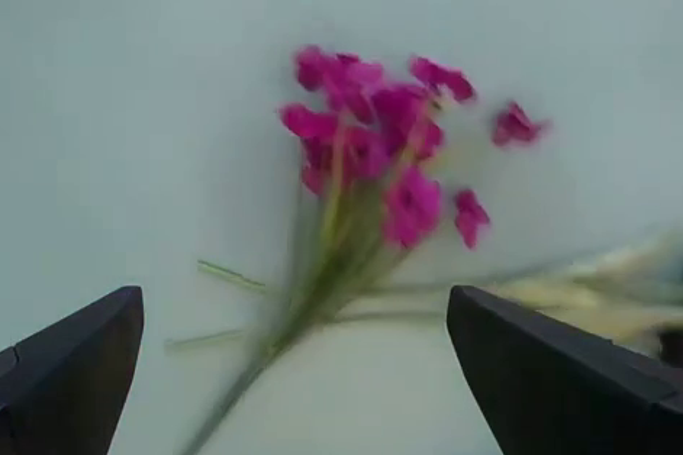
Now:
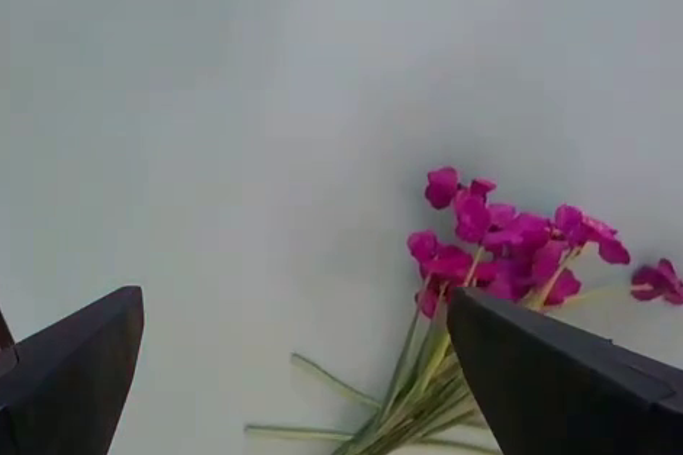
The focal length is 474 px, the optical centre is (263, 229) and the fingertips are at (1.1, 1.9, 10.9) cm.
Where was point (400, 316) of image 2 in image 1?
[290, 200]
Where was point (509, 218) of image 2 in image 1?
[370, 78]
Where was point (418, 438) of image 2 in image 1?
[325, 317]
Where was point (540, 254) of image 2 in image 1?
[406, 114]
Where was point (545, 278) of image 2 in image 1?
[415, 137]
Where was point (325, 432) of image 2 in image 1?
[241, 332]
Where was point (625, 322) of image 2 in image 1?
[489, 166]
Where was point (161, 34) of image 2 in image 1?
out of view
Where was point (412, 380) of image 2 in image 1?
[311, 258]
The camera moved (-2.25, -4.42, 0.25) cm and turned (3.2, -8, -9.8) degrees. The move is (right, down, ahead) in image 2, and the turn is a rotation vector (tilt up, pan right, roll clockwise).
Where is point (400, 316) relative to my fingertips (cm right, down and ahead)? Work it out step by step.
In image 1: (290, 200)
Lens distortion: small
With the camera's turn undone = (290, 200) rotated by (-3.2, 8, 9.8) degrees = (359, 237)
Disparity in y = 237 - 316 = -79 px
Pixels from centre = 237 - 229 = 8 px
Depth = (focal length · move down - pixels from centre · move ahead) / disparity = (474 · (-4.42) - 8 · 0.25) / (-79) = (-2095.08 - 2) / (-79) = -2097.08 / (-79) = 26.5 cm
Right of the camera = (x - centre x) · depth / focal length = (400 - 263) · 26.5 / 474 = 7.7 cm
Down from the camera = (y - centre y) · depth / focal length = (316 - 229) · 26.5 / 474 = 4.9 cm
Offset = (right, down, depth) - fingertips = (7.7, 4.9, 26.5) - (1.1, 1.9, 10.9) = (6.6, 3.0, 15.6) cm
If I closed now, would that point be between the fingertips? no
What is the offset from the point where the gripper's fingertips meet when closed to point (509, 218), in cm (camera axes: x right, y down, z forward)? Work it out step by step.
In image 1: (370, 78)
Lens distortion: small
With the camera's turn undone = (370, 78) rotated by (-3.2, 8, 9.8) degrees = (463, 127)
Disparity in y = 127 - 218 = -91 px
Pixels from centre = 127 - 229 = -102 px
Depth = (focal length · move down - pixels from centre · move ahead) / disparity = (474 · (-4.42) - (-102) · 0.25) / (-91) = (-2095.08 - (-25.5)) / (-91) = -2069.58 / (-91) = 22.7 cm
Right of the camera = (x - centre x) · depth / focal length = (509 - 263) · 22.7 / 474 = 11.8 cm
Down from the camera = (y - centre y) · depth / focal length = (218 - 229) · 22.7 / 474 = -0.5 cm
Offset = (right, down, depth) - fingertips = (11.8, -0.5, 22.7) - (1.1, 1.9, 10.9) = (10.7, -2.4, 11.8) cm
If I closed now, would that point be between the fingertips? no
